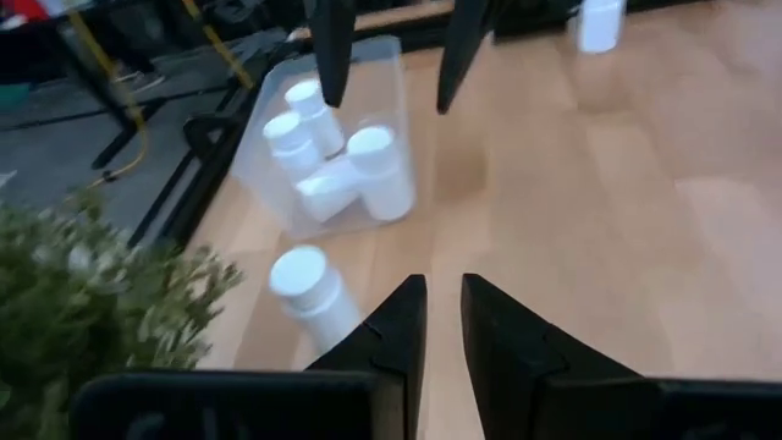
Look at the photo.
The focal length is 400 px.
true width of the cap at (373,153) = 3.7 centimeters
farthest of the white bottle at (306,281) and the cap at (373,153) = the cap
